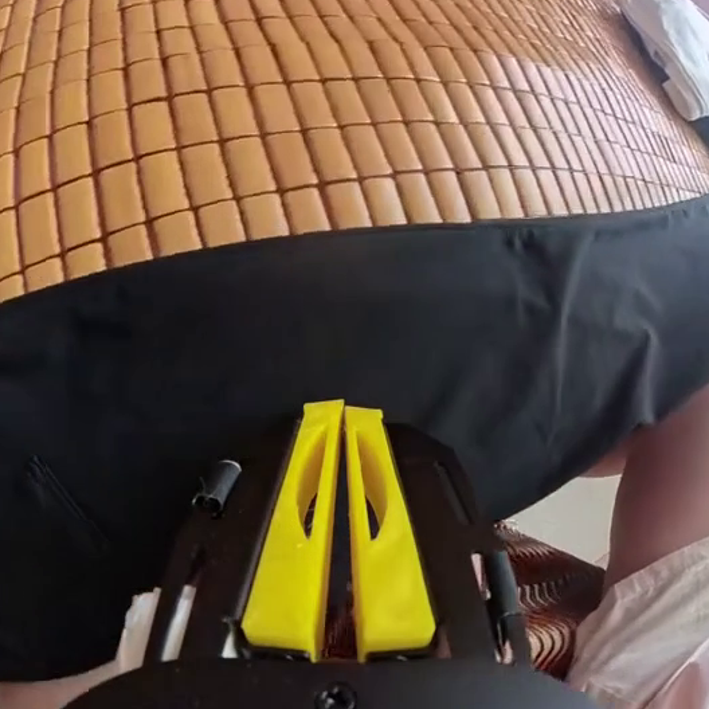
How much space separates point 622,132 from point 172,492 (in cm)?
56.9

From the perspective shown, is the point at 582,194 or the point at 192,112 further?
the point at 582,194

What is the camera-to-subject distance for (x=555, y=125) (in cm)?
30.1

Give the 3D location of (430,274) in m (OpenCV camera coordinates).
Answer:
(0.046, -0.049, 0.224)

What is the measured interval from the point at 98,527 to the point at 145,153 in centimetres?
21.1

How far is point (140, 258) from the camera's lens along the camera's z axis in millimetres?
184

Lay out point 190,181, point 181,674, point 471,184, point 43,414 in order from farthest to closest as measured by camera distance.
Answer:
point 471,184 → point 190,181 → point 43,414 → point 181,674

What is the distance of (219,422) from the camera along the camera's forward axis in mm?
180

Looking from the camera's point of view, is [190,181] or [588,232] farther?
[588,232]

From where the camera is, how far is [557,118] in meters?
0.305

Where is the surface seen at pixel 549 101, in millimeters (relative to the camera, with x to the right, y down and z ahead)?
(193, -259, 305)

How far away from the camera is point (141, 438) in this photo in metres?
0.167

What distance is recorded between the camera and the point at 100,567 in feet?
0.494

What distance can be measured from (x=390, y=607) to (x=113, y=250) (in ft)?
0.694

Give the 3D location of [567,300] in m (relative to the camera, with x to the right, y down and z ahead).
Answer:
(0.154, -0.043, 0.250)

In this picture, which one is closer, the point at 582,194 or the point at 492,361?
the point at 492,361

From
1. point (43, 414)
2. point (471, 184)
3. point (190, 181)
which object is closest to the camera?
point (43, 414)

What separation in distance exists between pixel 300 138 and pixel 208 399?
0.559 feet

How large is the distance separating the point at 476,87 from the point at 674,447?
444mm

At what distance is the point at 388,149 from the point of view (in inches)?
9.50

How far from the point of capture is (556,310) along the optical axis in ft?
0.806

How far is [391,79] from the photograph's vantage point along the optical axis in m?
0.251

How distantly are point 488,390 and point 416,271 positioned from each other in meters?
0.084
